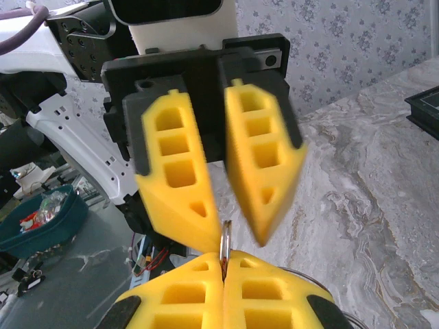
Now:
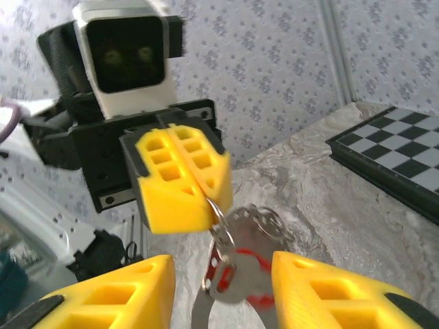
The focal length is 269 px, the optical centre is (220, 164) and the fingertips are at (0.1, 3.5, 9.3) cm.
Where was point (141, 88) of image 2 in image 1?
[188, 19]
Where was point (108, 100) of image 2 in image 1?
[136, 31]
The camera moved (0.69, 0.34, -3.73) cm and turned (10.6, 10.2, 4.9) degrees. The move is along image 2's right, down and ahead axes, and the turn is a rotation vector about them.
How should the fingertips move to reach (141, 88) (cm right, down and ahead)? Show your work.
Match in image 1: (188, 19)
Lens distortion: small
Without the rotation = (188, 19) rotated by (-10.6, -10.2, -4.9) degrees = (132, 79)
Parallax in x = 132 - 141 = -9 px, too small to triangulate
Depth ≈ 16.4 cm
Right of the camera = (x - centre x) × depth / focal length = (141 - 220) × 16.4 / 269 = -4.8 cm
Down from the camera = (y - centre y) × depth / focal length = (88 - 164) × 16.4 / 269 = -4.6 cm
From the fingertips = (right, down, depth) - fingertips = (-4.8, -4.6, 16.4) - (0.1, 3.5, 9.3) = (-4.9, -8.1, 7.1) cm
Between the fingers? no
